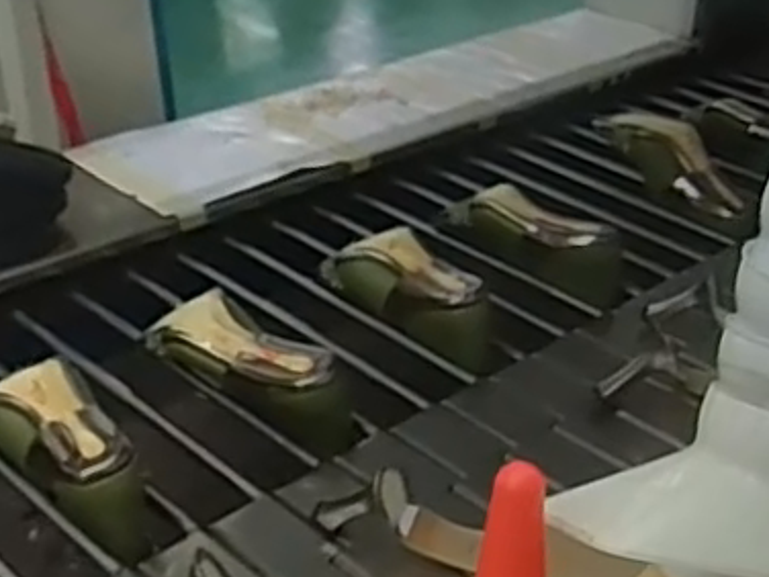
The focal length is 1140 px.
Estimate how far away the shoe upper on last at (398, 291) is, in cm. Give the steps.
Endpoints: (326, 259), (491, 365)
Real size ~ 18.9 cm
Apparent size = sqrt((491 - 326)**2 + (365 - 259)**2) = 196 px
Distance from the camera = focal length * real size / apparent size = 1140 * 18.9 / 196 = 109.9 cm
